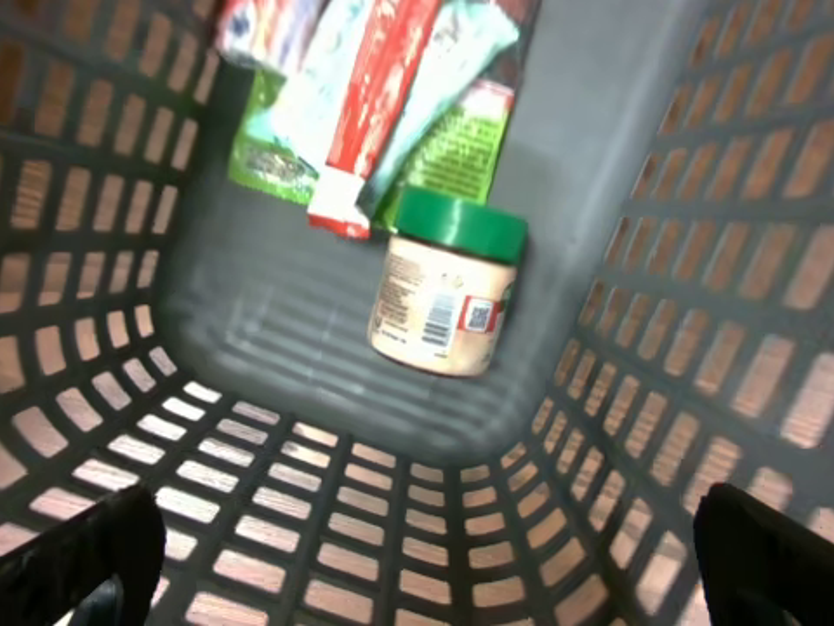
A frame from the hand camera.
- State the position of the green-lidded jar relative to the fingertips of the gripper as x, y, z values in m, with the camera axes being x right, y up, z backward.
= (0.013, 0.068, -0.164)
- Work out the vector from the gripper's fingertips to the barcode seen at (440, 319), giving x, y, z in m along the camera axes x right, y up, z backward.
= (0.004, 0.032, -0.170)
- Where does the green packet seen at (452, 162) lie, in m, relative to the point between the gripper's closed fingertips? Use camera axes x right, y up, z backward.
= (0.012, 0.117, -0.213)
